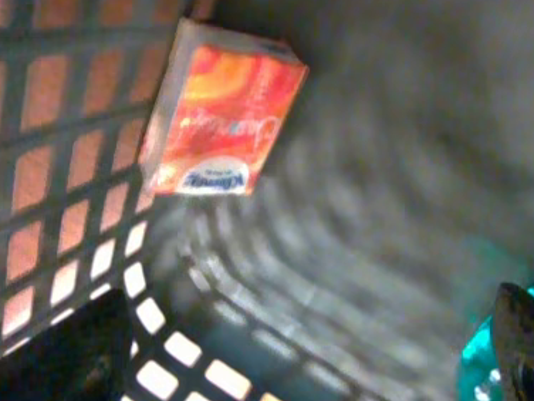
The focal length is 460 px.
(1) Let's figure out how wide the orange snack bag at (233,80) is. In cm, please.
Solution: Probably around 5.3 centimeters.
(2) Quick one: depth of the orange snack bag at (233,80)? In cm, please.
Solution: It's about 18.4 centimeters away.
